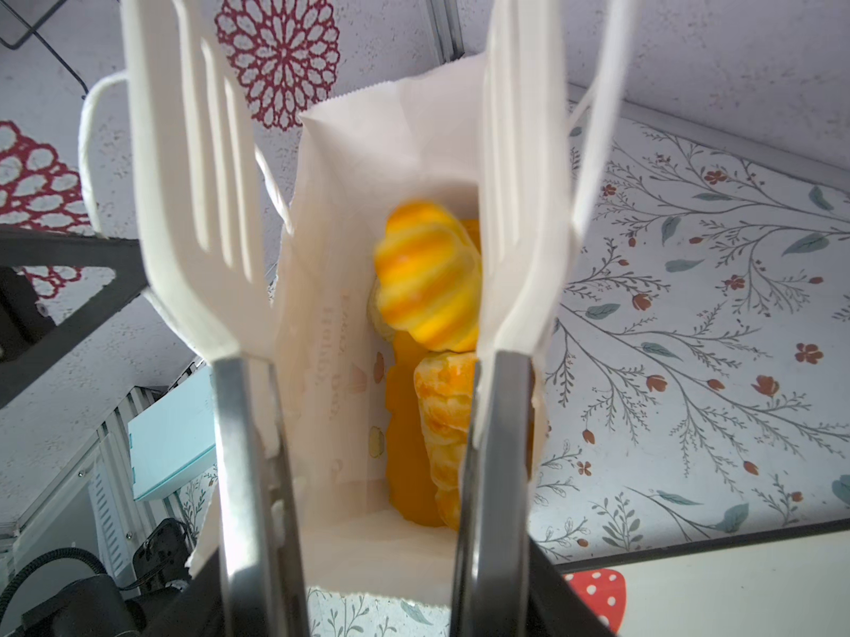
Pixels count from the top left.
left or right of the gripper, the ridged golden roll at <408, 277>? right
To aim the TCP right at the ridged golden roll at <408, 277>, is that up or down in the image? up
How far to go forward till I'm level with the ridged golden roll at <408, 277>? Roughly is fine. Say it as you would aloud. thirteen centimetres
